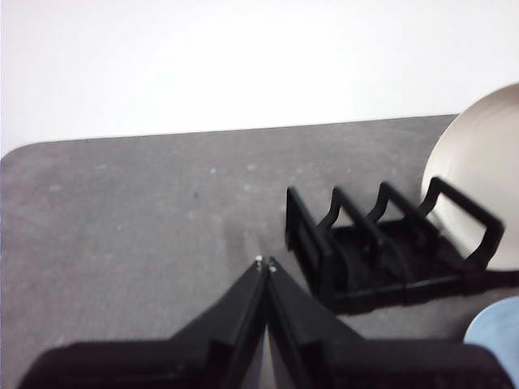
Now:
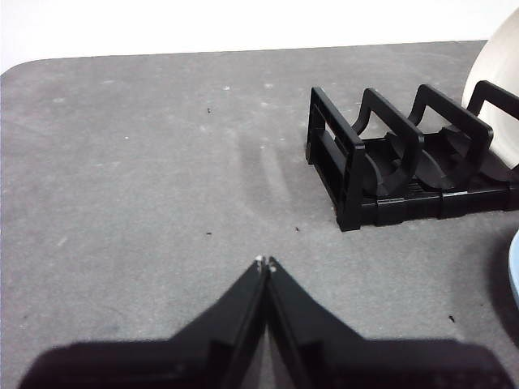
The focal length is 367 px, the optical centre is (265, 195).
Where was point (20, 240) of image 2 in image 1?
[21, 341]
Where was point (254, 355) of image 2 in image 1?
on the gripper
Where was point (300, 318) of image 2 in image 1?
on the gripper
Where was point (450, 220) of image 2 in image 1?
[415, 306]
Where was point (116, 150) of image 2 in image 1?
[110, 241]
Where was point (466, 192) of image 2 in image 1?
[427, 282]
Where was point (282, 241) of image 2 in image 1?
hidden
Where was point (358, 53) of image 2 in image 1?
[333, 131]
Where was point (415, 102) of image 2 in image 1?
[379, 195]
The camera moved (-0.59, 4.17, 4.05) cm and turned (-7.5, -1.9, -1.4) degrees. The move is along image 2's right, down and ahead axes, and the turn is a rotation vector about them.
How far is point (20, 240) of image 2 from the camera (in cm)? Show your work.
Same point in image 1: (21, 341)
Lens distortion: small
With the camera's turn undone = (21, 341) rotated by (7.5, 1.9, 1.4) degrees = (45, 280)
Shift in y = 280 - 240 = 40 px
Pixels from centre = 280 - 195 = 85 px
Depth = (focal length · move down - pixels from centre · move ahead) / shift = (367 · 4.17 - 85 · 4.05) / 40 = (1530.39 - 344.25) / 40 = 1186.14 / 40 = 29.7 cm
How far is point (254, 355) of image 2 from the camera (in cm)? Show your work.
Same point in image 1: it moves with the camera, so can't triangulate
Estimated depth ≈ 10.1 cm
